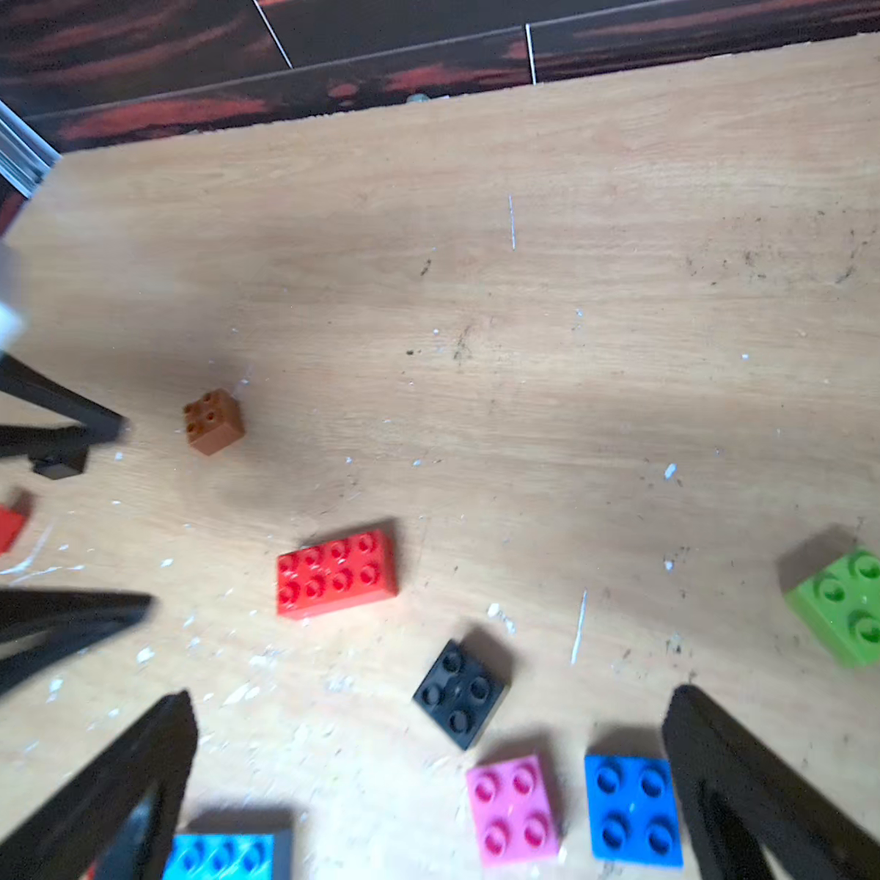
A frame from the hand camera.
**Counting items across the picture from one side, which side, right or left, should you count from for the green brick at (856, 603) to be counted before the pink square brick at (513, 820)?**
Right.

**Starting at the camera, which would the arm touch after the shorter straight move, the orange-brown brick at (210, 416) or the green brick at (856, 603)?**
The green brick.

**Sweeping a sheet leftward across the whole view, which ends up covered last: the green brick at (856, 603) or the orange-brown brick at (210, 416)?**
The orange-brown brick.

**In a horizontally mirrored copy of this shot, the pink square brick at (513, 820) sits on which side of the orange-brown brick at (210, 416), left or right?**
Left.

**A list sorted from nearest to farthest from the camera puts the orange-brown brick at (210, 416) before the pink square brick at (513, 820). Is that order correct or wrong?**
Wrong.

